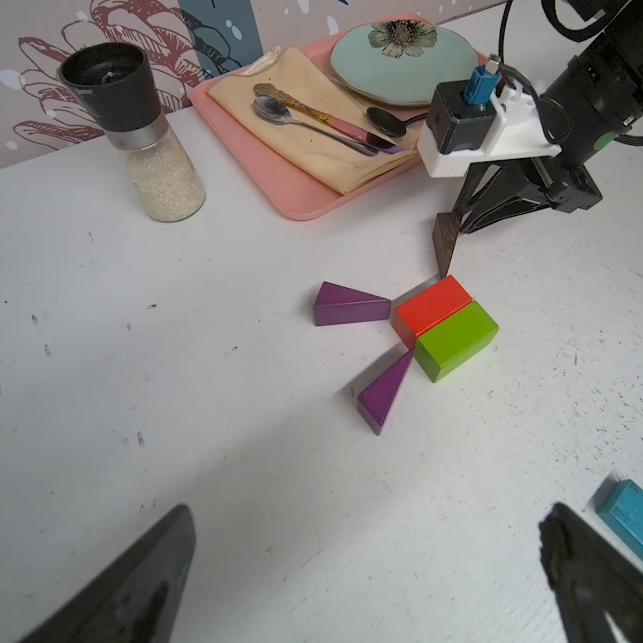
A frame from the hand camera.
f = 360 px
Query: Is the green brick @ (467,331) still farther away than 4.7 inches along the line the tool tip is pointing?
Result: yes
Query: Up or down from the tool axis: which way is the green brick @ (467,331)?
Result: down
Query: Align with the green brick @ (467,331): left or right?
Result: right
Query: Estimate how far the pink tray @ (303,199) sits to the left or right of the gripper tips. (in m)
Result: 0.067 metres left
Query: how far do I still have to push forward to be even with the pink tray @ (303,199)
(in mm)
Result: about 330 millimetres
